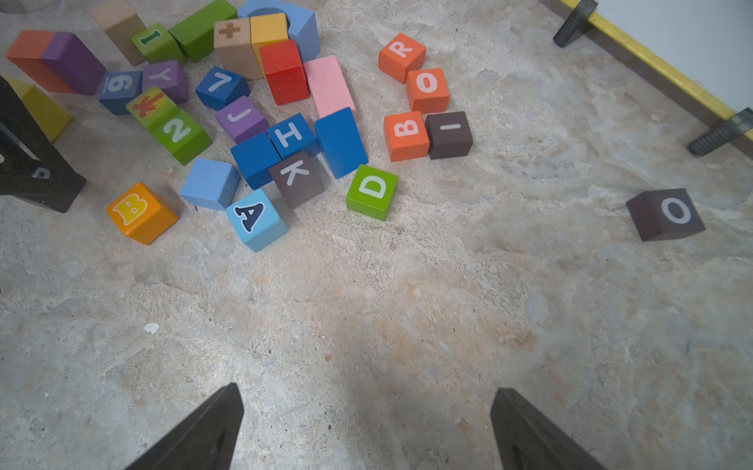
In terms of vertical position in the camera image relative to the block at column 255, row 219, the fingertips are further down.
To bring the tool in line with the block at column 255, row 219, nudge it left.
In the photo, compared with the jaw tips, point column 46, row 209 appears higher.
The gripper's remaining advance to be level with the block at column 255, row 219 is 4 inches.
